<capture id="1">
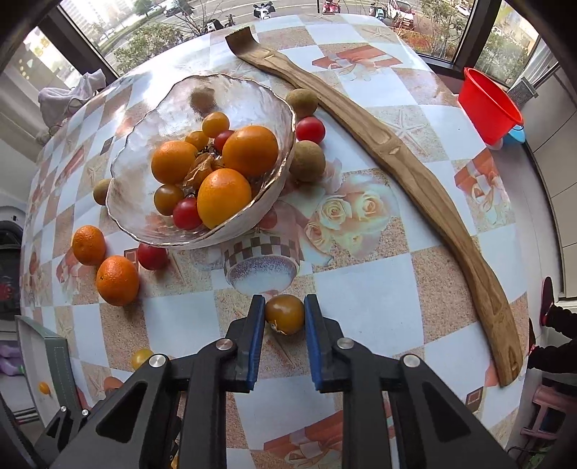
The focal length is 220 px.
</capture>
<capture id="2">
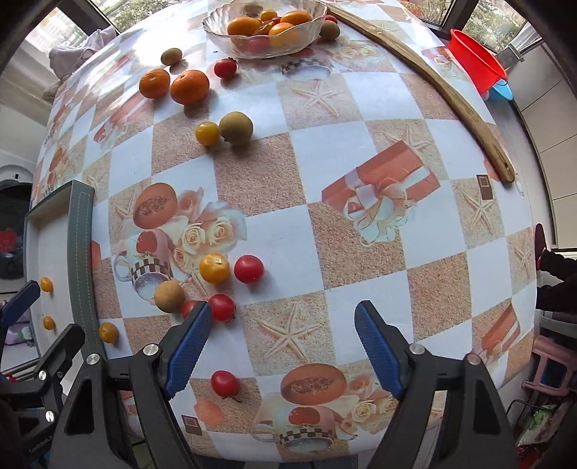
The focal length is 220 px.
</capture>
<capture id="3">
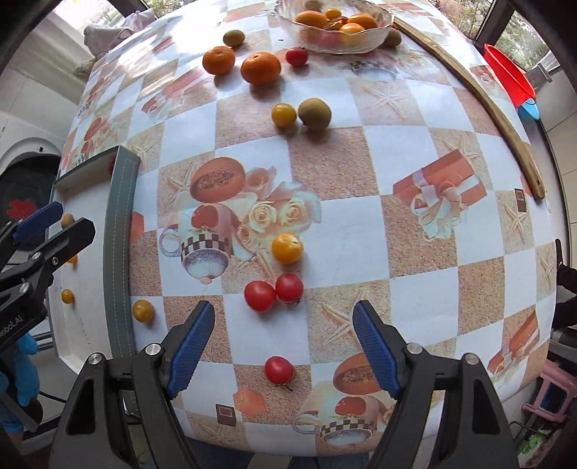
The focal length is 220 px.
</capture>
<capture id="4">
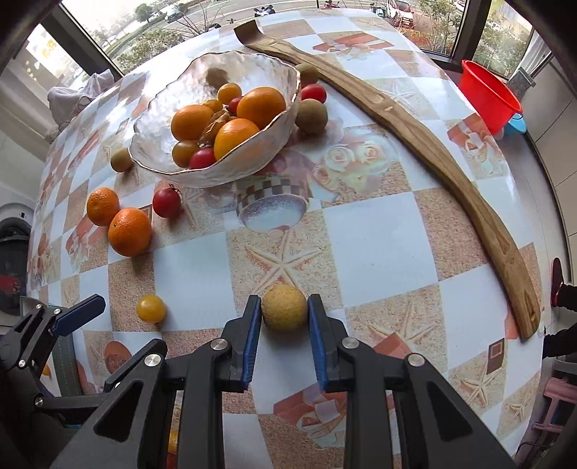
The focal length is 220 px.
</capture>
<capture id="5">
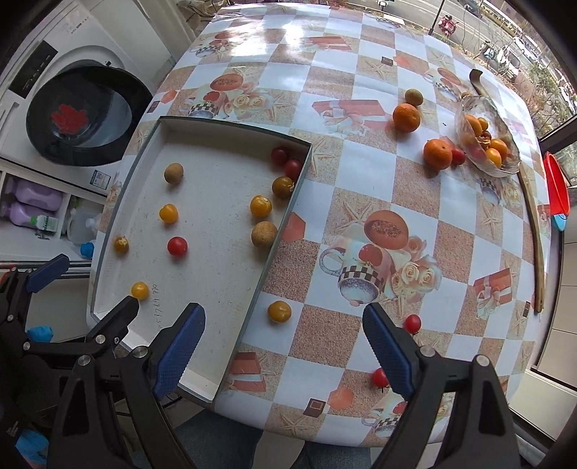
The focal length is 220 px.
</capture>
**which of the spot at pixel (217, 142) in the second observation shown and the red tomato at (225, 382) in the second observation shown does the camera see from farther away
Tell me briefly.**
The spot at pixel (217, 142) in the second observation shown.

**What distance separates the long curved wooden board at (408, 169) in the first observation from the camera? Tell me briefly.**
Roughly 0.128 metres.

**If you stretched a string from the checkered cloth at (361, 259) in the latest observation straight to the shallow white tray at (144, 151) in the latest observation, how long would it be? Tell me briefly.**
approx 0.296 metres

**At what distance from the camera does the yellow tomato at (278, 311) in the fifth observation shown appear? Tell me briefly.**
About 0.208 metres.

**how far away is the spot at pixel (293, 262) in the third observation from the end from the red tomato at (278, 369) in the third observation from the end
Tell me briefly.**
Straight line: 0.080 metres.

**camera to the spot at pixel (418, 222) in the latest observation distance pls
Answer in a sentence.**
The depth is 0.217 metres.

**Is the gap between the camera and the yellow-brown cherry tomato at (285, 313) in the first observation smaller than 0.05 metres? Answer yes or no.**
No

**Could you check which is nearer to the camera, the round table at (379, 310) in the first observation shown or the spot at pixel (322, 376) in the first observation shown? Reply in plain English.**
Closer: the spot at pixel (322, 376) in the first observation shown

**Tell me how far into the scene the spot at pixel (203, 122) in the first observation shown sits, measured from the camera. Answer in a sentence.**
The depth is 0.142 metres.

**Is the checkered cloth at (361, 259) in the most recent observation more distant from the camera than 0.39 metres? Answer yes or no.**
No

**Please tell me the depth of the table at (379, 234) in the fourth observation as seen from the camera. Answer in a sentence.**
That's 0.130 metres.

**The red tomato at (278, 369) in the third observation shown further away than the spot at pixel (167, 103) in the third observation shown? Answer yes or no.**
No

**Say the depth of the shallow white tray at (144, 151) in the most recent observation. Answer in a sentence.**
The camera is 0.230 metres from the shallow white tray at (144, 151) in the most recent observation.

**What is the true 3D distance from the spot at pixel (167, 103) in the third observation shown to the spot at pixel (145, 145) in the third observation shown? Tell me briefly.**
Estimated: 0.060 metres.

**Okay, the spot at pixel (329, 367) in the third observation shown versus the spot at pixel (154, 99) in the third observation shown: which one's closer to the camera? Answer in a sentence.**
I'd say the spot at pixel (329, 367) in the third observation shown.

